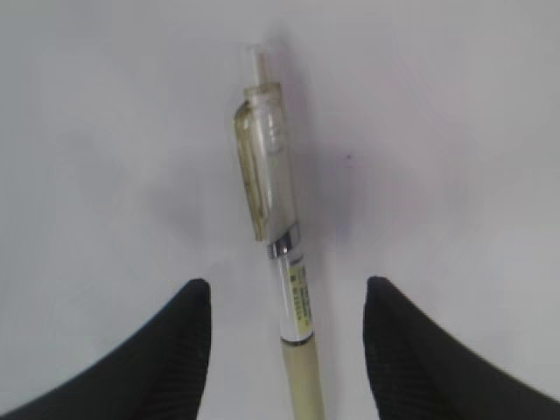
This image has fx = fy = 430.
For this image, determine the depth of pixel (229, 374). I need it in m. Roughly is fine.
0.16m

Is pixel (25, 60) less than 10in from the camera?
Yep

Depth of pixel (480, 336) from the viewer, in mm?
156mm

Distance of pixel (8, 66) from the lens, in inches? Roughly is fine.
5in

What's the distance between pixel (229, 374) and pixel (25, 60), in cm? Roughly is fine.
12cm

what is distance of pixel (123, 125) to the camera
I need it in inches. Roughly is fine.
5in

